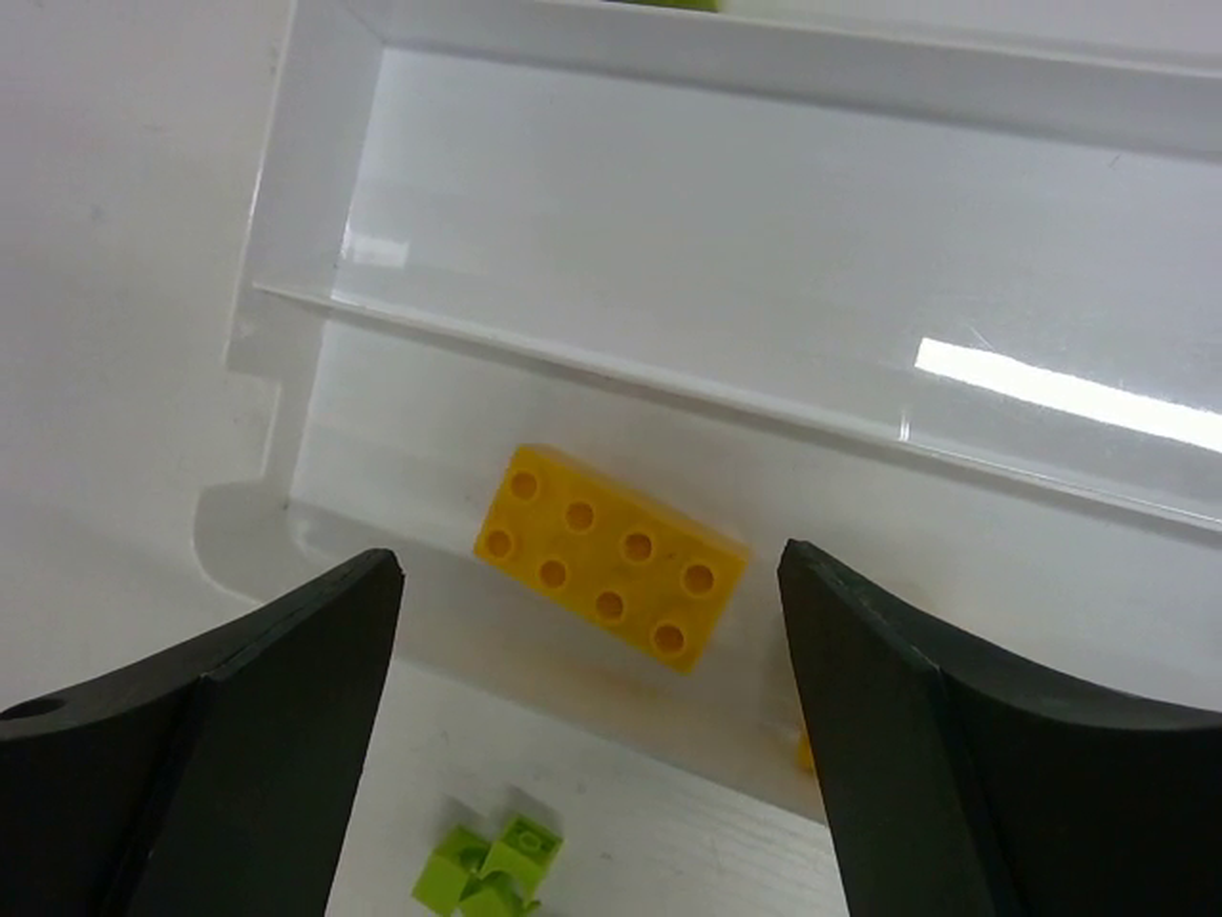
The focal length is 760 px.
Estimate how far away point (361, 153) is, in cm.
21.9
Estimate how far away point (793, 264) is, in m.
0.19
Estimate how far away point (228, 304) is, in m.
0.24
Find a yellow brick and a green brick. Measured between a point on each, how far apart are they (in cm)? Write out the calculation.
Yellow brick: pixel (625, 562), depth: about 18.1 cm
Green brick: pixel (447, 879), depth: about 20.8 cm
Offset across the image: about 10.4 cm
Depth offset = 20.8 - 18.1 = 2.7 cm
Distance = sqrt(offset across the image^2 + depth offset^2) = sqrt(10.4^2 + 2.7^2) = 10.7 cm
